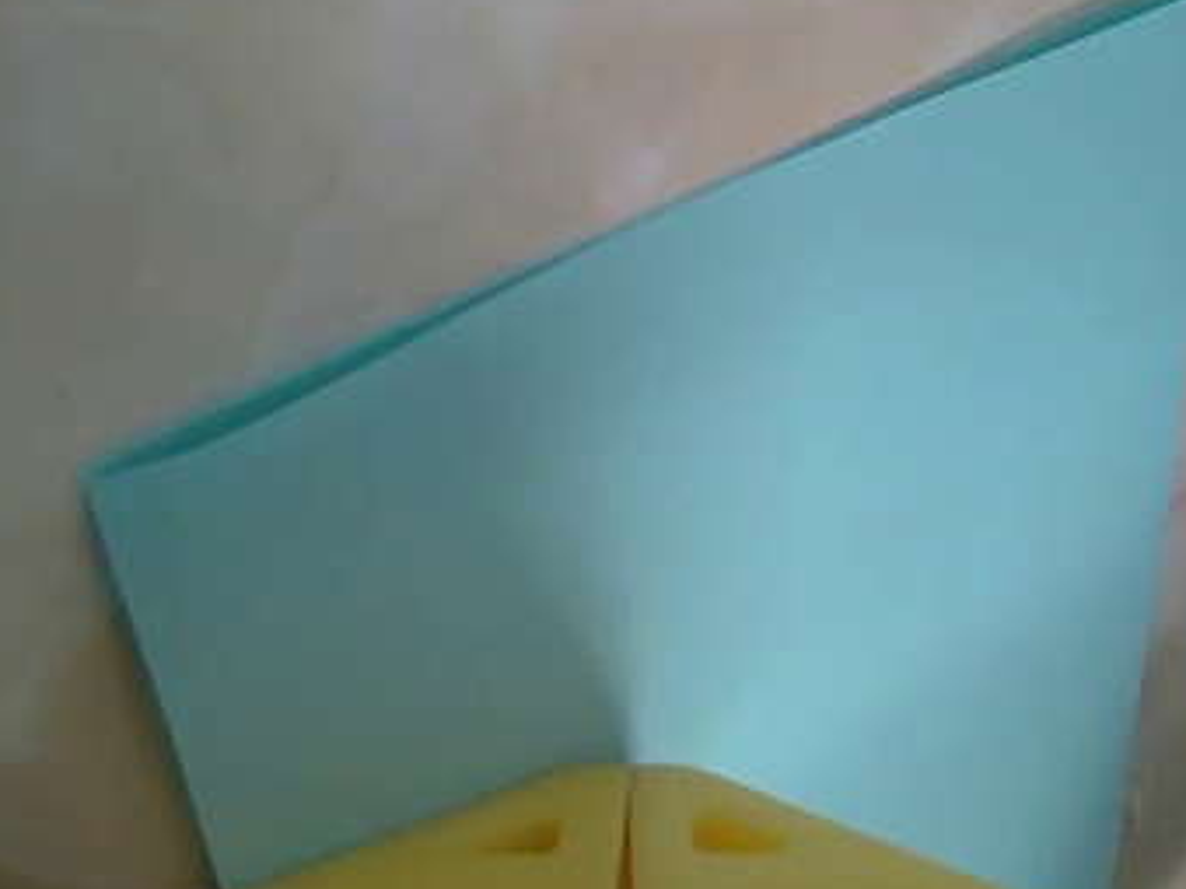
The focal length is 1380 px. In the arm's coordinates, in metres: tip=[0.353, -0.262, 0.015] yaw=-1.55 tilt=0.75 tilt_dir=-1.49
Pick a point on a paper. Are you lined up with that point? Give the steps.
Paper: pixel (771, 491)
Spot straight below the gripper: (621, 826)
Offset right in the picture: about 0.013 m
Offset up in the picture: about 0.022 m
Picture right, in the arm's axes = (cos(yaw), sin(yaw)) = (cos(-1.55), sin(-1.55)) = (0.021, -1.000)
Picture up, in the arm's axes = (-sin(yaw), cos(yaw)) = (1.000, 0.021)
Move = offset right * picture right + offset up * picture up = 0.013 * (0.021, -1.000) + 0.022 * (1.000, 0.021) = (0.022, -0.013) m
New position = tip + move = (0.353, -0.262) + (0.022, -0.013) = (0.375, -0.275) m
Distance to move = sqrt(0.022^2 + (-0.013)^2) = 0.026 m
Lined up (within 0.02 m)? 0.026 >= 0.02, so no
